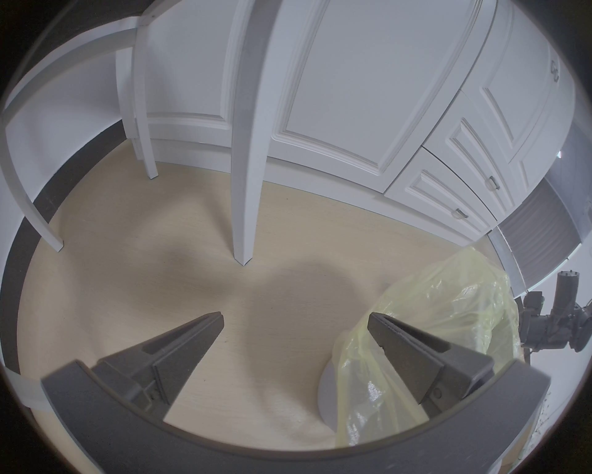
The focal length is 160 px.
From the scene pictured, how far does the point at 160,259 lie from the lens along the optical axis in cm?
24.2

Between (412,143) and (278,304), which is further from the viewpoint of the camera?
(412,143)

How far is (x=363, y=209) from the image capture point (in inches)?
20.29

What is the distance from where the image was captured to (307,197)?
0.461m

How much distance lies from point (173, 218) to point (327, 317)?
14.87 inches

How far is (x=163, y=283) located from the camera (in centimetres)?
22.2

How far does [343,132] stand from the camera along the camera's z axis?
12.40 inches

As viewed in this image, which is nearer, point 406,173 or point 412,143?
point 412,143

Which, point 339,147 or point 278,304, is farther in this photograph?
point 339,147

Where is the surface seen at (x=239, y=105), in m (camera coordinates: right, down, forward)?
(-0.042, -0.100, 0.095)

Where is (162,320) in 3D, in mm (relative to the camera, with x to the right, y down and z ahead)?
(-211, 131, 191)

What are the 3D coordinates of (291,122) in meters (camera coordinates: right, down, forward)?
(-0.008, -0.251, 0.303)

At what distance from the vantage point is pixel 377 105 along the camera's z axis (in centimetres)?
25.2

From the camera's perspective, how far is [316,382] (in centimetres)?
20.6

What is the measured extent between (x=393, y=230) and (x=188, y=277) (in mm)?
598

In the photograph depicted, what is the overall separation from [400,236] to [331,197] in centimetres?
28.0

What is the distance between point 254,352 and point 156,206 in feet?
1.211

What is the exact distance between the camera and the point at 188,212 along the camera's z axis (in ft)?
1.030

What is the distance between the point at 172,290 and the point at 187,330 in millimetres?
227

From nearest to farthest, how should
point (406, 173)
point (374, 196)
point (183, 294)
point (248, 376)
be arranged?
point (248, 376)
point (183, 294)
point (406, 173)
point (374, 196)

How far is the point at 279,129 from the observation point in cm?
31.8

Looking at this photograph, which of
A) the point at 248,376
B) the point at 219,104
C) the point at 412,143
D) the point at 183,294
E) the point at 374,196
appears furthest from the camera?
the point at 374,196

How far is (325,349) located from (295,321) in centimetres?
7.3
